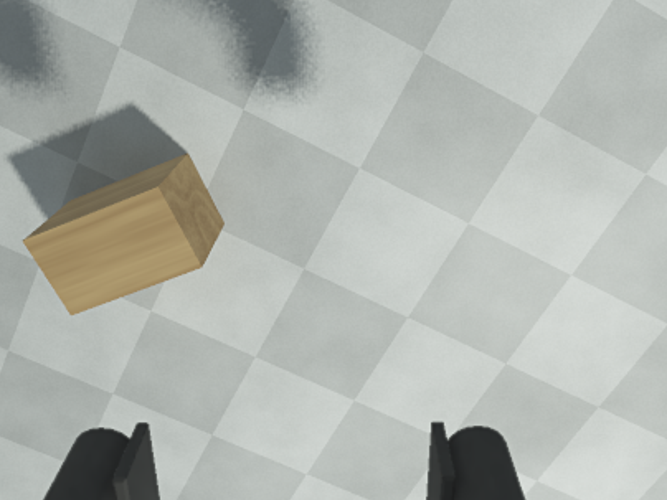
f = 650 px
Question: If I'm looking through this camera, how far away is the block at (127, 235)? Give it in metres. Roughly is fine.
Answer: 0.21

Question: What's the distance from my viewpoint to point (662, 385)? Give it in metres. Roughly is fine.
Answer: 0.27

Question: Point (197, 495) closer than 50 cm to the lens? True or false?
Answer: True.

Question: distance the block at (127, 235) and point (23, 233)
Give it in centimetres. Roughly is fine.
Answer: 7

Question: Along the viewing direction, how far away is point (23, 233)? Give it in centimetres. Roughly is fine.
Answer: 25

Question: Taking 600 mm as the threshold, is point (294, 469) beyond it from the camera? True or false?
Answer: False.

